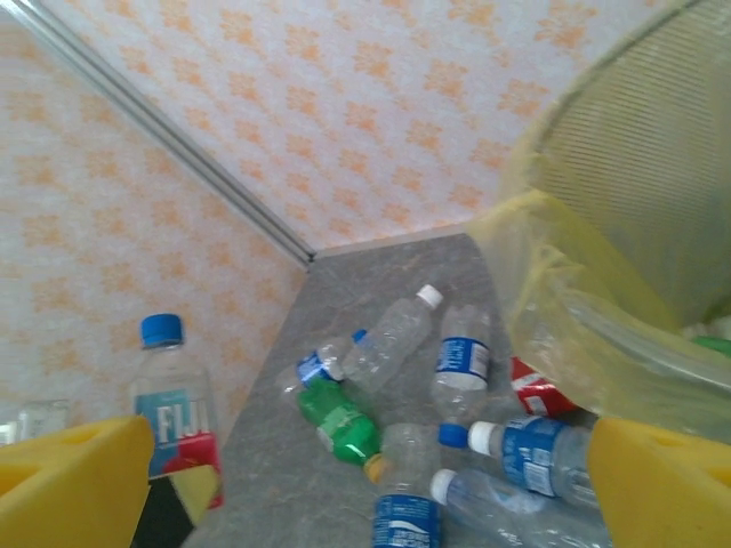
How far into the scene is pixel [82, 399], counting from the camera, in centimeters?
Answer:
67.6
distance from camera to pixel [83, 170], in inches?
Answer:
27.8
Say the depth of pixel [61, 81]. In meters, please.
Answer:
0.694
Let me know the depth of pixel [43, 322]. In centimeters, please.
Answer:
64.9
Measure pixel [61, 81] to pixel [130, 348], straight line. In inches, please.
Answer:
17.2
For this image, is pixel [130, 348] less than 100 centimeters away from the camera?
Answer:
yes
